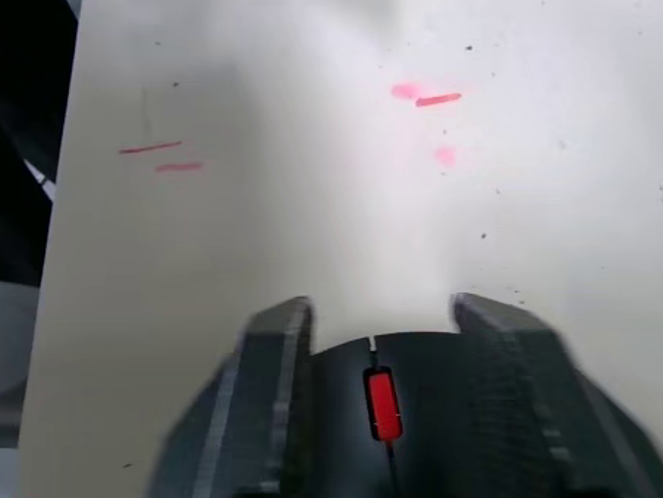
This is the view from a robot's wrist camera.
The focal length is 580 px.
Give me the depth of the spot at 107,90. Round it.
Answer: Roughly 21 cm.
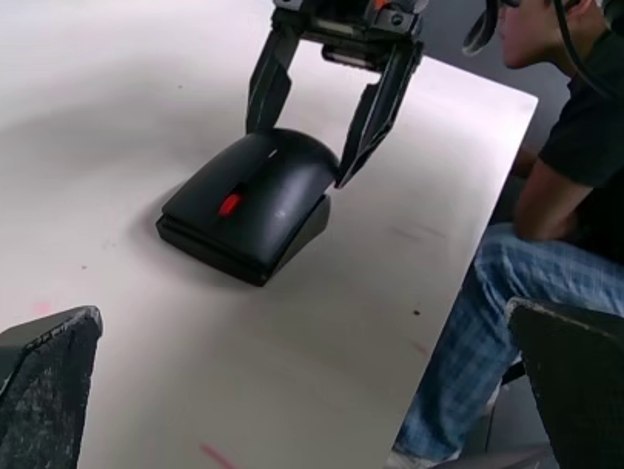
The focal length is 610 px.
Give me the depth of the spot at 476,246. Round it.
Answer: Roughly 36 cm.
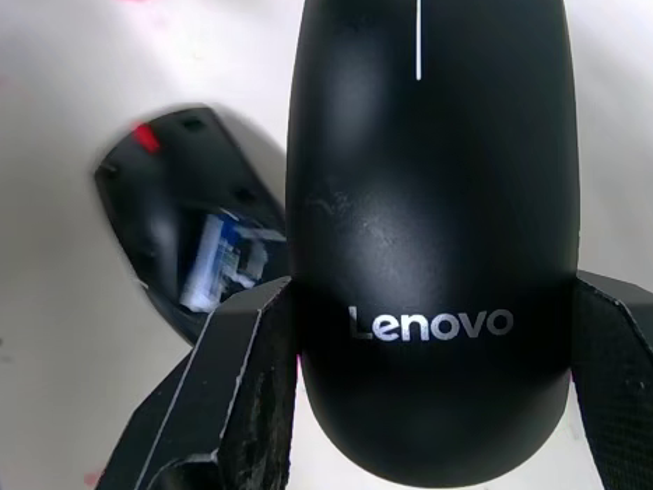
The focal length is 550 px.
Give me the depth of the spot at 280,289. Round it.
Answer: Roughly 9 cm.
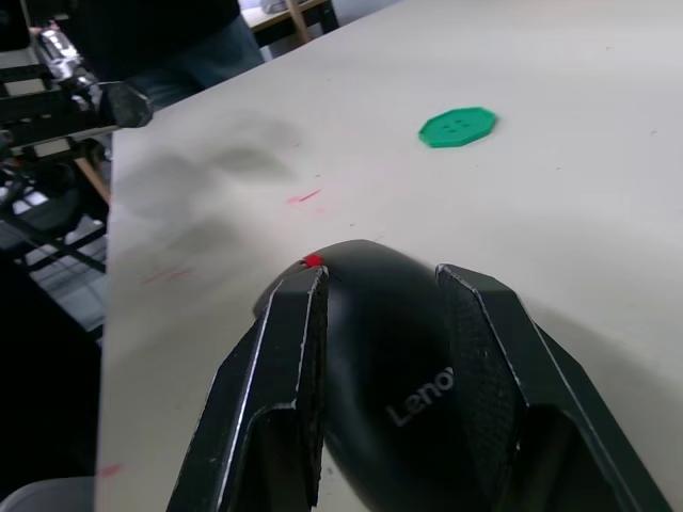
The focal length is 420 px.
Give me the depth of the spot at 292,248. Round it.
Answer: Roughly 22 cm.
